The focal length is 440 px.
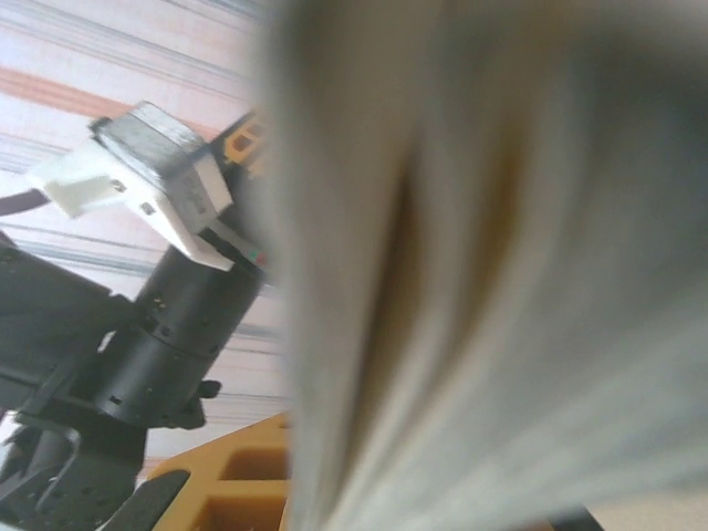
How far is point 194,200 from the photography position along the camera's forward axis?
0.182 meters

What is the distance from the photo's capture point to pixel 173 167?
16.5 centimetres

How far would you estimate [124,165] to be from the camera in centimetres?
16.0

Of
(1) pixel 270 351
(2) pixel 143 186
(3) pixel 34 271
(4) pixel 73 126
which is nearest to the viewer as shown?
(2) pixel 143 186

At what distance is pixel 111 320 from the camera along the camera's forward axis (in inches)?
8.63

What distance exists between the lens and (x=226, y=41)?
68.1 centimetres

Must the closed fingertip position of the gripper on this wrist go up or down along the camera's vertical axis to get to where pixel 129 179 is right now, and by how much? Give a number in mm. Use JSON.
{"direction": "up", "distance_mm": 65}

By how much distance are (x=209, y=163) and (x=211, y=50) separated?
23.28 inches

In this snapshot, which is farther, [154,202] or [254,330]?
[254,330]

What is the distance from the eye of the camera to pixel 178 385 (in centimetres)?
23.3

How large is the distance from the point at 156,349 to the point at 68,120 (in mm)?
535

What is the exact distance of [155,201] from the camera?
0.164m

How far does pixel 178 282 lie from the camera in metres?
0.221

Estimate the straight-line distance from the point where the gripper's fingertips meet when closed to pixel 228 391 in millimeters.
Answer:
661

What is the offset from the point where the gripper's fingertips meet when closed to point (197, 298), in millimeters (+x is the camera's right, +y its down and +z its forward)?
(-79, -16, 128)

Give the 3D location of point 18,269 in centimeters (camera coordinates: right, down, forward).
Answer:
(-15.3, 0.3, 19.9)

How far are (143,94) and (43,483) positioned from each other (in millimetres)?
565

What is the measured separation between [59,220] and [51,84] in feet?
0.608

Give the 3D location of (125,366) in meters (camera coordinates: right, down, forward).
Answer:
(-0.117, 0.054, 0.223)

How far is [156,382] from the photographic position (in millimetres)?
228

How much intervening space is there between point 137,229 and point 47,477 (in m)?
0.468

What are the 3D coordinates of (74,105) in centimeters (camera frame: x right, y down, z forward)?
(-38.6, -21.9, 60.2)

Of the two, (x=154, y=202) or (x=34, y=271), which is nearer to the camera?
(x=154, y=202)

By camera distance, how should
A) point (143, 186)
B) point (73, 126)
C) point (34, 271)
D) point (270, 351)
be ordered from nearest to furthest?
point (143, 186)
point (34, 271)
point (73, 126)
point (270, 351)

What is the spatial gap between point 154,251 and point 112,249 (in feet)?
0.184
